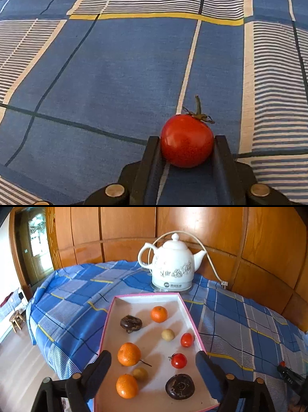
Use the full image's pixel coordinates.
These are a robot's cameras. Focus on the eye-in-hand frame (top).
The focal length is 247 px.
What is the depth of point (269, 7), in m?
0.197
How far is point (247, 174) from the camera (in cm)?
9.3
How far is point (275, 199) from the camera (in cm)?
7.4
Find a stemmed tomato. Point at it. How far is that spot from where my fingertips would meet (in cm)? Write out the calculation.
Where the fingertips would meet: pixel (188, 146), depth ≈ 12.9 cm
Stemmed tomato: pixel (186, 144), depth ≈ 10.9 cm
Ahead = object depth - fingertip depth = 10.9 - 12.9 = -2.0 cm
Right of the fingertips ≈ -0.1 cm
Down from the fingertips ≈ -0.7 cm
Distance = √(ahead² + right² + down²) = √((-2.0)² + (-0.1)² + (-0.7)²) = 2.1 cm
